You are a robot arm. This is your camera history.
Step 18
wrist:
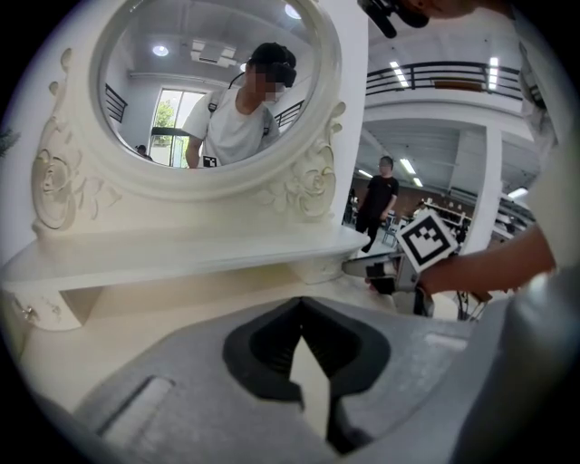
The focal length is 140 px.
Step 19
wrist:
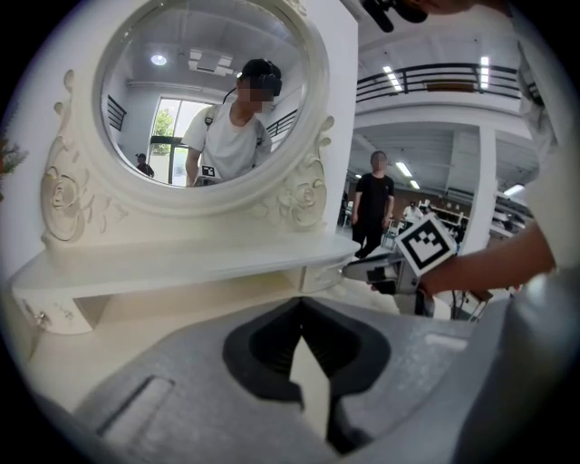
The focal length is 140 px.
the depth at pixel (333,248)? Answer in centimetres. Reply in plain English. About 34.1 centimetres from the camera.
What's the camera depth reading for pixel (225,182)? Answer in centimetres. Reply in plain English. 24.2 centimetres.
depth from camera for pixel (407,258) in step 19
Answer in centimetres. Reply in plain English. It's roughly 17.0 centimetres from the lens.
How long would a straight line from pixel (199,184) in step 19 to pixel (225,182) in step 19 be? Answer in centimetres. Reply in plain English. They're about 5.3 centimetres apart.
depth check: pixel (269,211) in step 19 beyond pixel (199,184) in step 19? Yes
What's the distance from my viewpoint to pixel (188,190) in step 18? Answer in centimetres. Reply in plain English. Maybe 18.7 centimetres.
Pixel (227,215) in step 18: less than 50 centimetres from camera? Yes
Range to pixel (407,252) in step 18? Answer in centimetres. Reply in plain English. The depth is 16.9 centimetres.
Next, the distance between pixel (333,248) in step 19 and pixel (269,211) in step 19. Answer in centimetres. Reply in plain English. It comes to 18.3 centimetres.
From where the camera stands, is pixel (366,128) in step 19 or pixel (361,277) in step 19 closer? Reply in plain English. Should be pixel (361,277) in step 19.
